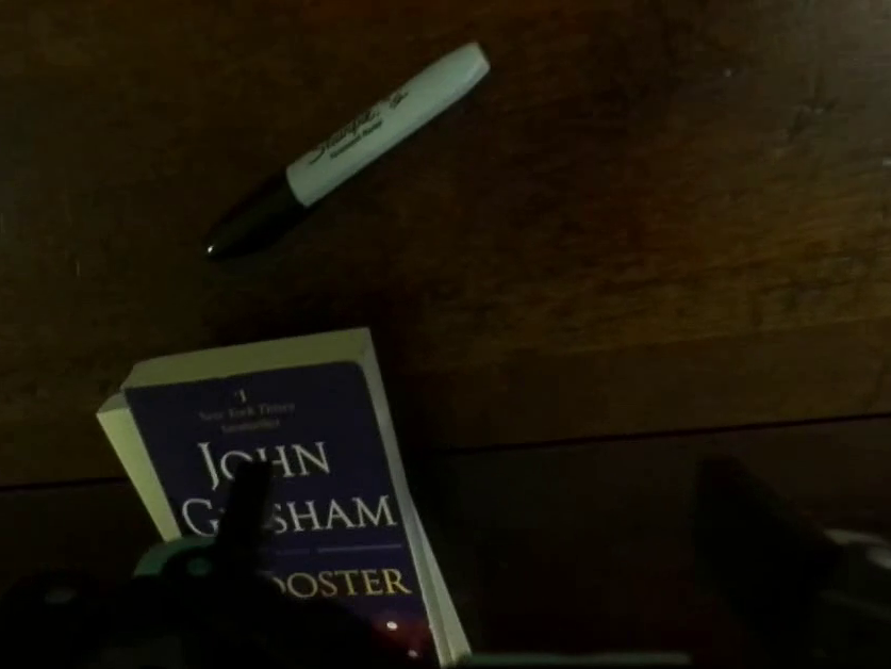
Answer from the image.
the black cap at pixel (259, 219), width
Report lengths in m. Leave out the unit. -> 0.021
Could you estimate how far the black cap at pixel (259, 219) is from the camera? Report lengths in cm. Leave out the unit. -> 32.4
